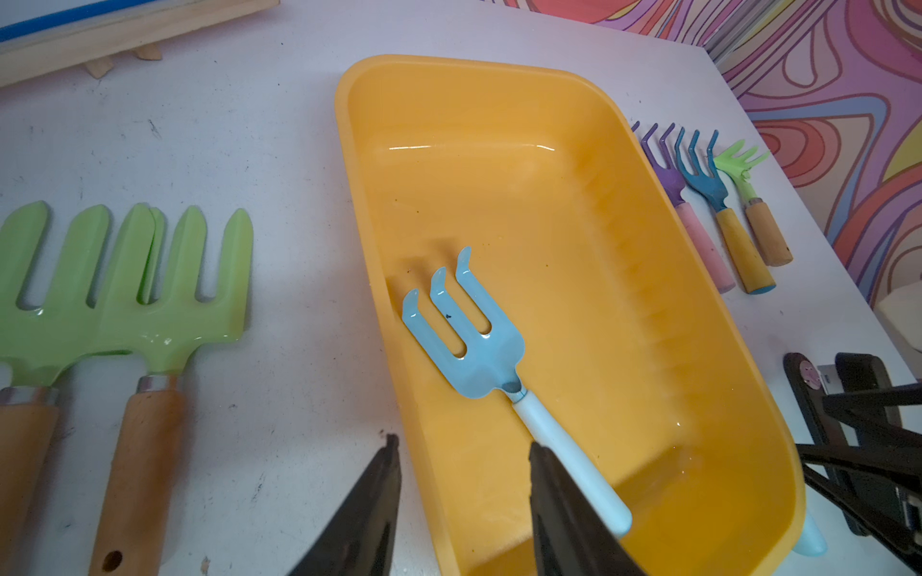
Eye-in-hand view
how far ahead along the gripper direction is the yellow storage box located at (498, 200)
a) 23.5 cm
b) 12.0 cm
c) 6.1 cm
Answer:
a
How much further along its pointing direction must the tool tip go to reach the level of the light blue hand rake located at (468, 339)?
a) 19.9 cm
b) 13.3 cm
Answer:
b
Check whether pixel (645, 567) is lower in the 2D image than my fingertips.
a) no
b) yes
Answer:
b
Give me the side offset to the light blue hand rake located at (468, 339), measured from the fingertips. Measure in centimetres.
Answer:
right by 0.5 cm
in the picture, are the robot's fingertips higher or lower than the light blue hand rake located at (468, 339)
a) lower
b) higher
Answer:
a
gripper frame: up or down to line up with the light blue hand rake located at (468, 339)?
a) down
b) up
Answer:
a
